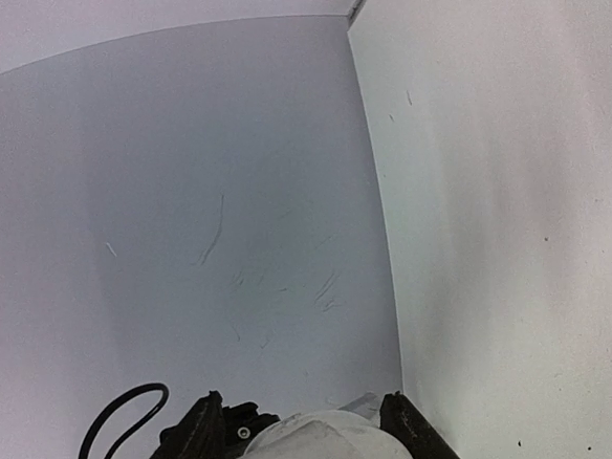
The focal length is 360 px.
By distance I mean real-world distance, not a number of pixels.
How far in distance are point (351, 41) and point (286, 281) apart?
1.419 feet

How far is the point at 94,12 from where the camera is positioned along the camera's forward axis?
44.2 cm

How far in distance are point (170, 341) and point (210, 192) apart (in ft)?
0.837

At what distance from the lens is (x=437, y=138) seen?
1.289ft

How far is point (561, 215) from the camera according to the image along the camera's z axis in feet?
0.761

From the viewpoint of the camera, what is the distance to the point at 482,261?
0.346 metres

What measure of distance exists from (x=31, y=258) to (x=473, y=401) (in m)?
0.719

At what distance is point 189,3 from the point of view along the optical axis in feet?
1.636

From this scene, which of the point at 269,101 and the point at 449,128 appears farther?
the point at 269,101

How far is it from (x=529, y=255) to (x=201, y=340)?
491 millimetres

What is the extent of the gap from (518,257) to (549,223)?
53mm

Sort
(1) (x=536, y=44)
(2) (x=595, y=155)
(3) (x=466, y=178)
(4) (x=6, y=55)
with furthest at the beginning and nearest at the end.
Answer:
(4) (x=6, y=55)
(3) (x=466, y=178)
(1) (x=536, y=44)
(2) (x=595, y=155)

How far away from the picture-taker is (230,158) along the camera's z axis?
1.885 feet

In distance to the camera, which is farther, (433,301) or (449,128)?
(433,301)

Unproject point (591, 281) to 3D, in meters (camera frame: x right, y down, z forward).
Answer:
(0.210, 0.037, 0.206)

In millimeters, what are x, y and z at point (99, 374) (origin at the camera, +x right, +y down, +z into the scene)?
(-361, 253, 525)

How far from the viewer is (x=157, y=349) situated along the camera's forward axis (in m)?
0.546

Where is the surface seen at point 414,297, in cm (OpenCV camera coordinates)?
(16.3, 10.1, 51.9)

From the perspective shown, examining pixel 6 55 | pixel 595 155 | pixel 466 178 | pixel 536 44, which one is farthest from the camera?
pixel 6 55

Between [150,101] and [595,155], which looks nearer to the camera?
[595,155]

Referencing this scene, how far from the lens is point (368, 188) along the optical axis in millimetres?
609

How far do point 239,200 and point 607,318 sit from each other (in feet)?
1.686

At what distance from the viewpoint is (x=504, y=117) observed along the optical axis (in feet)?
0.907
